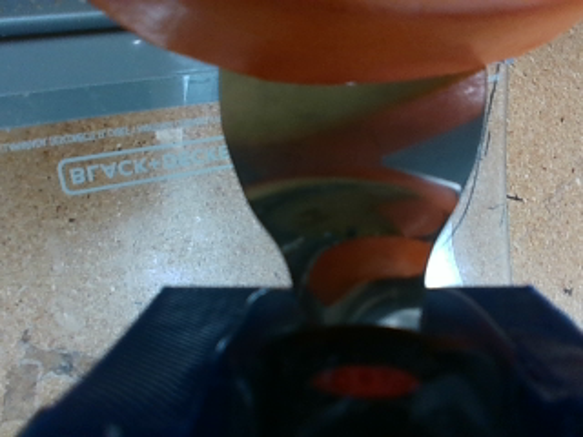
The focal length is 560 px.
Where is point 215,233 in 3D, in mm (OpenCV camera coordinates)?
(-35, 22, 246)

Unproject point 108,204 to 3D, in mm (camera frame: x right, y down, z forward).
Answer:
(-76, 9, 229)

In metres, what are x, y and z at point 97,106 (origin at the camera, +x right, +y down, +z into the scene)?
(-0.059, -0.023, 0.168)

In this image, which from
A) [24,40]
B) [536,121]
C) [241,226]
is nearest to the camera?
[24,40]

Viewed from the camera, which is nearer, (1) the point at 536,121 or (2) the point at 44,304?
(2) the point at 44,304

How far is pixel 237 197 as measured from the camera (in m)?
0.25

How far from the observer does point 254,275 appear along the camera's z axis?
0.25 m

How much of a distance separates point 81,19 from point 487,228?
0.24m

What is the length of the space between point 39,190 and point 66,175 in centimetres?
1.2

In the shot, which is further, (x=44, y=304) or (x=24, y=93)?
(x=44, y=304)

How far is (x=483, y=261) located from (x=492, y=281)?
0.55 inches

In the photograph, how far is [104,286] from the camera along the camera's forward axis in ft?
0.75

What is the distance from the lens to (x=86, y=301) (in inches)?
8.91

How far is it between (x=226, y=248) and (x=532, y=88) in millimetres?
197

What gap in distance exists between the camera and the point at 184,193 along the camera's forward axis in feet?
0.79

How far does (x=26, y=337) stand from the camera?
0.22 metres

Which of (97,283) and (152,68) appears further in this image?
(97,283)

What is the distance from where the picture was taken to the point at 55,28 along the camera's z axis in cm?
14.8

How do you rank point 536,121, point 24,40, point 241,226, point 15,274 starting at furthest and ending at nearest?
1. point 536,121
2. point 241,226
3. point 15,274
4. point 24,40

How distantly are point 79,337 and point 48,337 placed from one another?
12mm

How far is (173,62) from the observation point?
0.17m

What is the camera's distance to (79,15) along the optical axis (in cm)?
14.7
